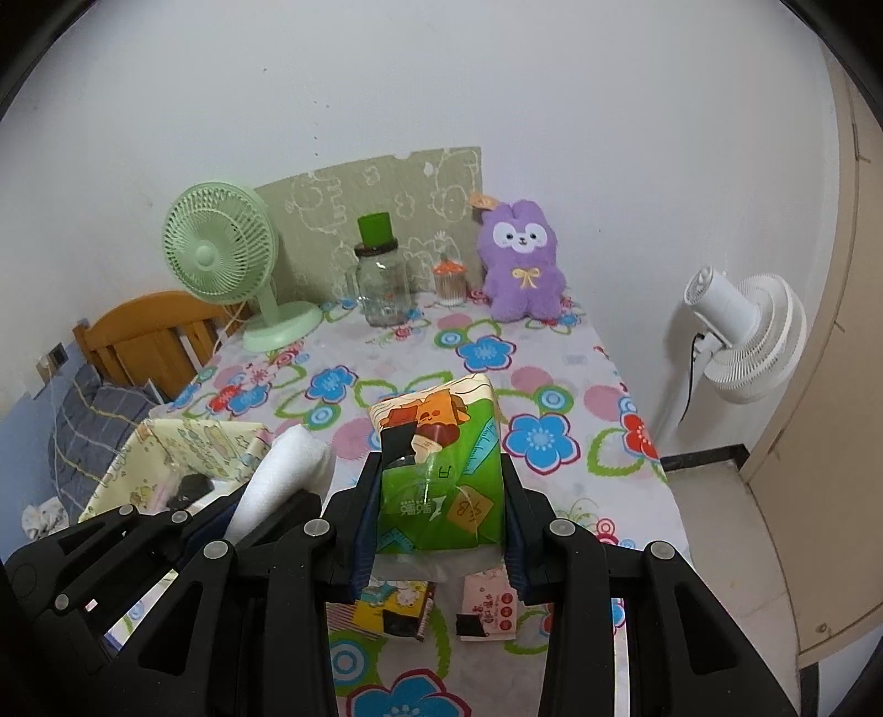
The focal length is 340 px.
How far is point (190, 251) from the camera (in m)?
0.391
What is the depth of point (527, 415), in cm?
36.8
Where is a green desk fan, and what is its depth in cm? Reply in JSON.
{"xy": [219, 233], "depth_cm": 38.7}
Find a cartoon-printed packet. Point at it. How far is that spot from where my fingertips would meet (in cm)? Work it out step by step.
Where the fingertips would meet: at (441, 471), depth ≈ 12.9 cm
Cartoon-printed packet: at (440, 521), depth ≈ 9.4 cm
Forward = object depth - fingertip depth = 9.4 - 12.9 = -3.5 cm
Right of the fingertips ≈ -0.1 cm
Down from the fingertips ≈ 0.5 cm
Total distance = √(forward² + right² + down²) = √((-3.5)² + (-0.1)² + 0.5²) = 3.5 cm
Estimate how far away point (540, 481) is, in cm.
29.7
